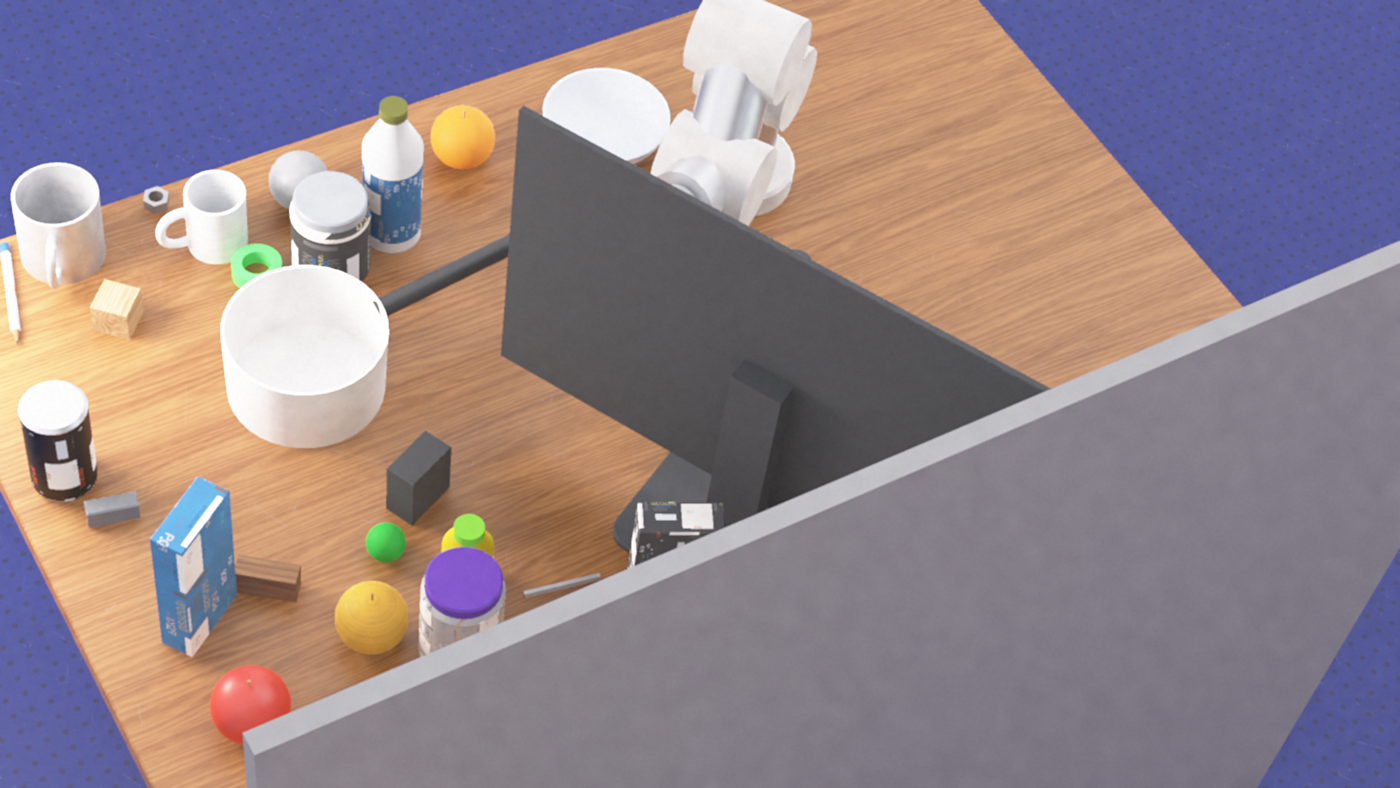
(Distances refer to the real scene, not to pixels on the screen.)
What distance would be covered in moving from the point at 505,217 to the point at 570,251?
1.387 ft

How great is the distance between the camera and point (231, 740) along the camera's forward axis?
233.2 cm

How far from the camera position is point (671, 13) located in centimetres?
393.6

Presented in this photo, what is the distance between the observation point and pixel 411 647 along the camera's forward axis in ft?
8.018

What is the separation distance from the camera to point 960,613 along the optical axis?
7.321 feet

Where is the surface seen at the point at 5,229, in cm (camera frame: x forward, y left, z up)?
(352.4, 98.4, 23.3)

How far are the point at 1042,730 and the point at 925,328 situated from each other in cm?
59.8

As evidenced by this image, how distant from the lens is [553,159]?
7.569 ft

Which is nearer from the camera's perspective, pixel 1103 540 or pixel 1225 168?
pixel 1103 540

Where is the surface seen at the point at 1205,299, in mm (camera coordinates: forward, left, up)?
(2836, -577, 108)

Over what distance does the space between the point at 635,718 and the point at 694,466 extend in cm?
59.9

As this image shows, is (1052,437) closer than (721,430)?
Yes

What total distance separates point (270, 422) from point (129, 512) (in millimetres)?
169

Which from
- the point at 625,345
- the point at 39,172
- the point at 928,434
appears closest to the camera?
the point at 928,434

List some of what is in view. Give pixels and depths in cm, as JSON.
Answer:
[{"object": "block", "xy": [112, 509], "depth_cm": 247.5}, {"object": "bottle", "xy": [393, 178], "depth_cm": 265.0}]

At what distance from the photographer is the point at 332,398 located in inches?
99.04

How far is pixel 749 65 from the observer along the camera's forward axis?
8.538ft

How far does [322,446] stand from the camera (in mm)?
2578
